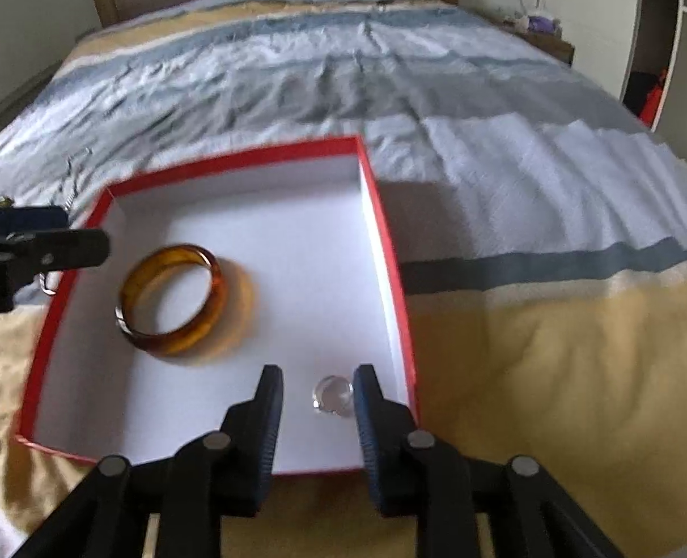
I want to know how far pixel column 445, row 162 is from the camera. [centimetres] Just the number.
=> 26
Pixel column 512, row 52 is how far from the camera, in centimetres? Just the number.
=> 49
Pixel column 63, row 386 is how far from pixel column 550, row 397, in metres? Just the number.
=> 0.27
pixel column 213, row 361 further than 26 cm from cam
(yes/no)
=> No.
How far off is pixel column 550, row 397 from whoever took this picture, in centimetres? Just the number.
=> 14
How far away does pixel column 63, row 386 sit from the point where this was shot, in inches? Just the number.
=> 6
